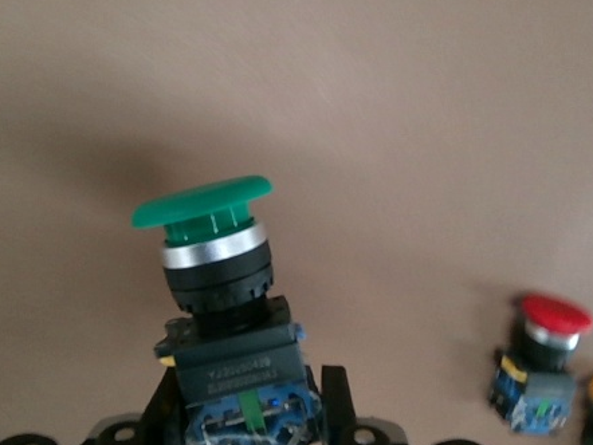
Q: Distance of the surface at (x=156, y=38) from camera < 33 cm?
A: yes
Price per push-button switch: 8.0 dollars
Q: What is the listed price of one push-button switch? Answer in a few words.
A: 8.0 dollars
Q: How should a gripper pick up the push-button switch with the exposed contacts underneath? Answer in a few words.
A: Grip the body gently, avoiding the contacts.
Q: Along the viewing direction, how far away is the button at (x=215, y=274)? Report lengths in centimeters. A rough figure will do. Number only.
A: 13
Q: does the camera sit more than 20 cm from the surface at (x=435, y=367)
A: yes
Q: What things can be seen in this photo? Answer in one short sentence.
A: A green push button and a red push button on a plain surface, part of another object at the right edge, and black gripper parts at the bottom.
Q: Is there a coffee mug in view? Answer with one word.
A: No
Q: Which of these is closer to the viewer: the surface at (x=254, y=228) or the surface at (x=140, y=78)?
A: surface at (x=254, y=228)
